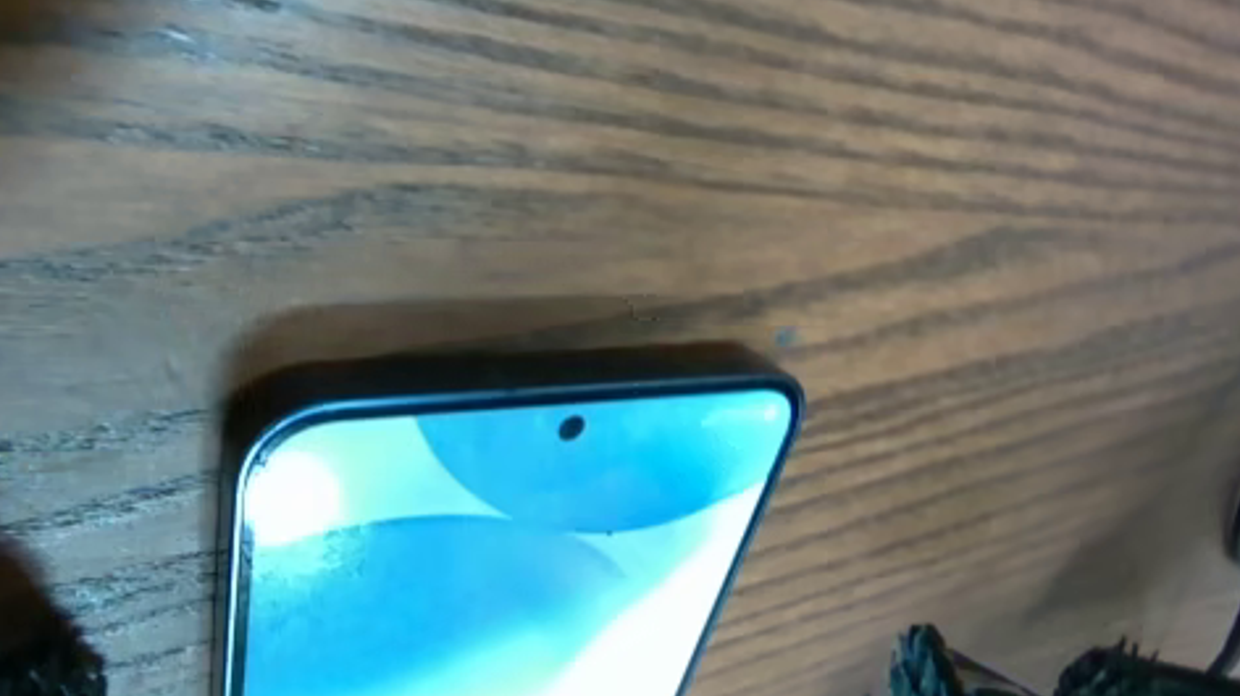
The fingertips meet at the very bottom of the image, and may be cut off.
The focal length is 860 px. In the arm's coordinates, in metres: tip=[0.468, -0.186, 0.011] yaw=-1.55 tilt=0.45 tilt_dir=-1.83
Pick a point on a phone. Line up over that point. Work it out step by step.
Phone: at (495, 508)
Going straight down, the gripper lands at: (441, 600)
Gap right in the image ≈ 0.007 m
Gap up in the image ≈ 0.013 m
Image right, in the arm's axes = (cos(yaw), sin(yaw)) = (cos(-1.55), sin(-1.55)) = (0.021, -1.000)
Image up, in the arm's axes = (-sin(yaw), cos(yaw)) = (1.000, 0.021)
Move = gap right · image right + gap up · image up = 0.007 · (0.021, -1.000) + 0.013 · (1.000, 0.021) = (0.013, -0.007) m
Goal = tip + move = (0.468, -0.186) + (0.013, -0.007) = (0.481, -0.193) m
Distance to move = √(0.013² + (-0.007)²) = 0.015 m
Lined up to begin with (within 0.02 m)? 0.015 < 0.02, so yes
